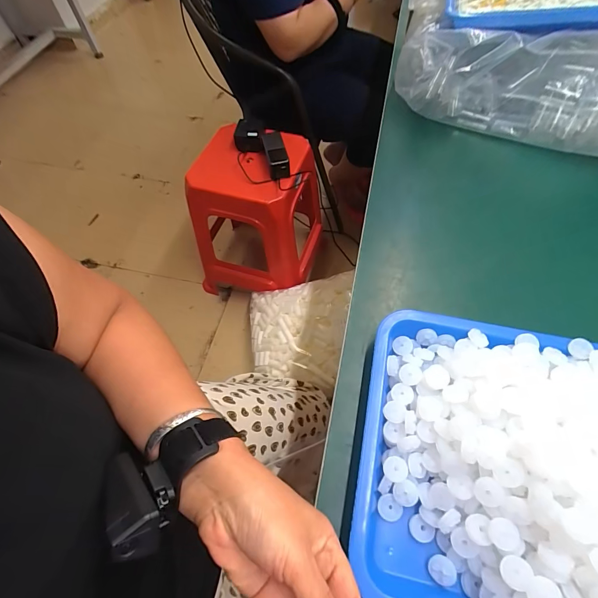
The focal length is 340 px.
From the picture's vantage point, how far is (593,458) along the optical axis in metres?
0.257

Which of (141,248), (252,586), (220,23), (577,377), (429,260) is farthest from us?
(141,248)

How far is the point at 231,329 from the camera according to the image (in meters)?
1.246

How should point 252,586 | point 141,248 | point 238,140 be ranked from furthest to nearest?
point 141,248, point 238,140, point 252,586

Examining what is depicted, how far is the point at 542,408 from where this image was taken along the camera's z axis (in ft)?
0.935

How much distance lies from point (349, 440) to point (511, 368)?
6.60 inches

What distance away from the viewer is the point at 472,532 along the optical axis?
26.0cm

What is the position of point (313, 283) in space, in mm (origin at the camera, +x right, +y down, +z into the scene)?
(46, -46, 1058)

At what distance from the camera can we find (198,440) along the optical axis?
24.0 cm

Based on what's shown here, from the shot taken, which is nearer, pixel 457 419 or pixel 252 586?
pixel 252 586

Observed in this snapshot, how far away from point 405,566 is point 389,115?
2.140 feet

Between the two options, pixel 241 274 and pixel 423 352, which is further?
pixel 241 274

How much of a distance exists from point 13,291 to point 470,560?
1.281 feet

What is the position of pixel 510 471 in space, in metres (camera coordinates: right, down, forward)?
(0.163, 0.133, 0.257)

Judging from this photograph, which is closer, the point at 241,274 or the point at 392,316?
the point at 392,316

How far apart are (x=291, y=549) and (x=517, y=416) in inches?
8.39

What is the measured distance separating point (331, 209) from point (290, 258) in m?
0.388

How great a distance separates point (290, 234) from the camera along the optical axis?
109.8 centimetres

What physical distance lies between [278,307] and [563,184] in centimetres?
73.4

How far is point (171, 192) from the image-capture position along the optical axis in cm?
172.3

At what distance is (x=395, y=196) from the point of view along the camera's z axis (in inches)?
19.67

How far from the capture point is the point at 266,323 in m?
1.041

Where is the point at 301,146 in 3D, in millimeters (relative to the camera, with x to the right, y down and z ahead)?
(8, -475, 1079)
